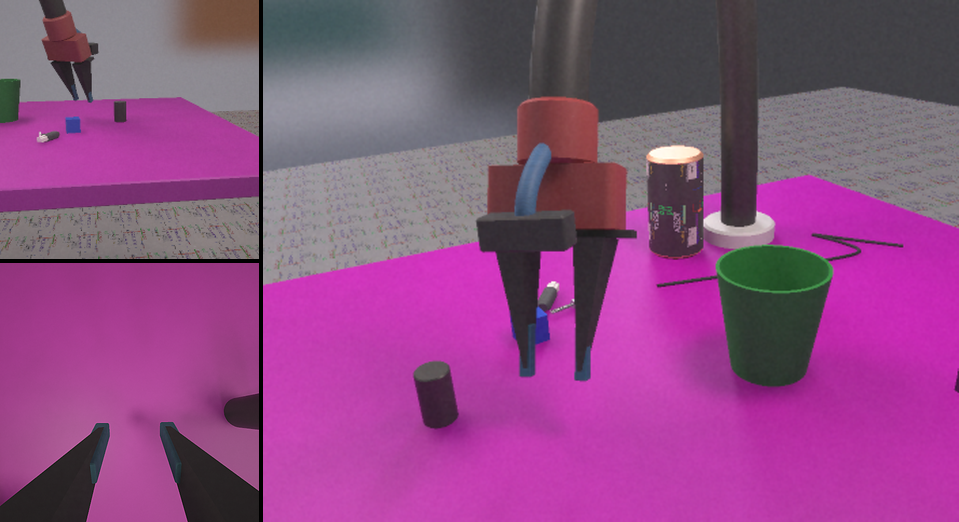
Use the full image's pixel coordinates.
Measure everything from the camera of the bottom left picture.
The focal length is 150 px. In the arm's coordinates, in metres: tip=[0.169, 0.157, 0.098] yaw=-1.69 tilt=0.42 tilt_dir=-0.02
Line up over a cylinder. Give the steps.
Cylinder: at (243, 412)
Going straight down, the gripper lands at: (136, 425)
Offset right in the image ~ 0.081 m
Offset up in the image ~ 0.011 m
Image right, in the arm's axes = (cos(yaw), sin(yaw)) = (cos(-1.69), sin(-1.69)) = (-0.119, -0.993)
Image up, in the arm's axes = (-sin(yaw), cos(yaw)) = (0.993, -0.119)
Move = offset right * image right + offset up * image up = 0.081 * (-0.119, -0.993) + 0.011 * (0.993, -0.119) = (0.001, -0.082) m
Target = tip + move = (0.169, 0.157) + (0.001, -0.082) = (0.170, 0.075) m
Length of the move = sqrt(0.001**2 + (-0.082)**2) = 0.082 m
Lined up before moving (within 0.02 m)? 0.082 >= 0.02, so no
